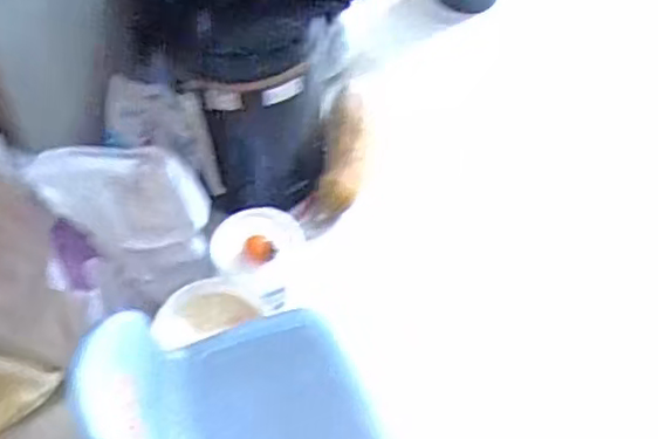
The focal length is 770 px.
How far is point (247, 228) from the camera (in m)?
1.38
